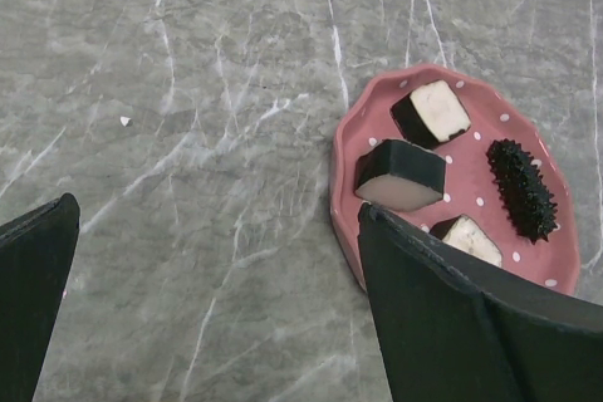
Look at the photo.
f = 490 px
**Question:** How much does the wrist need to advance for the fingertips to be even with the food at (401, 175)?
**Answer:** approximately 0.083 m

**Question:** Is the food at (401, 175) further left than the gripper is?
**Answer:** nope

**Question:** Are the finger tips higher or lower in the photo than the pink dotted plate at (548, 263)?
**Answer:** higher

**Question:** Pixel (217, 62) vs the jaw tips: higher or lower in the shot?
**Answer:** higher

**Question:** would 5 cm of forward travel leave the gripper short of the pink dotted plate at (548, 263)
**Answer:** yep

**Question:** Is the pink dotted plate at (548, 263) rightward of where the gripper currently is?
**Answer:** yep

